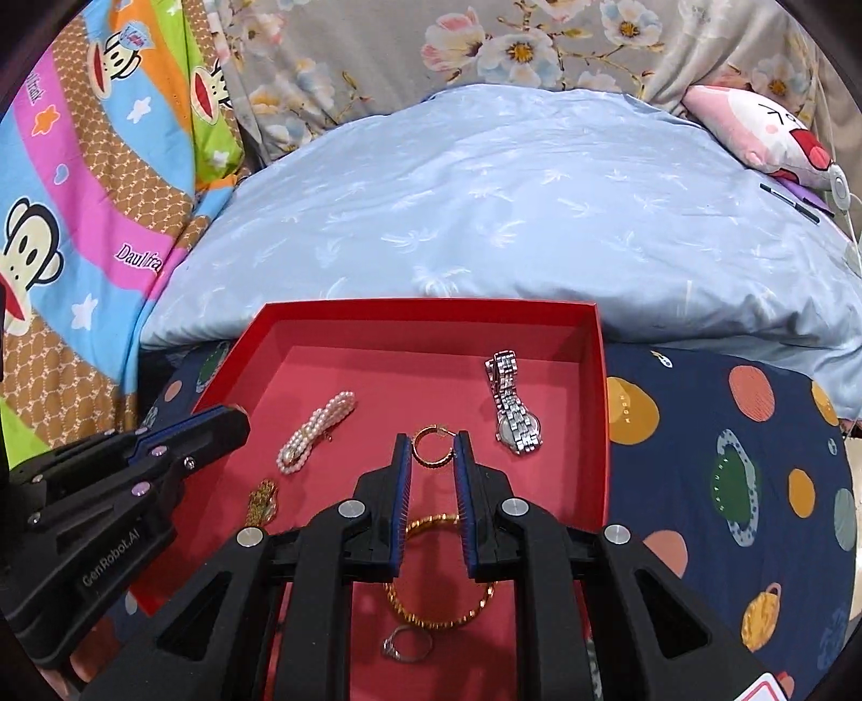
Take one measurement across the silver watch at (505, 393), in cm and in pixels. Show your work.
True size ≈ 5.5 cm
Opposite edges: (492, 357), (526, 452)
Size in pixels = sqrt((526 - 492)^2 + (452 - 357)^2) = 101 px
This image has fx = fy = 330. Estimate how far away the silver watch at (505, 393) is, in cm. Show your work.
Distance from the camera = focal length * true size / size in pixels = 330 * 5.5 / 101 = 18.0 cm
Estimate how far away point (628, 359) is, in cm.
19.5
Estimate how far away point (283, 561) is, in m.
0.06
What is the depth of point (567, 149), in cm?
39.5
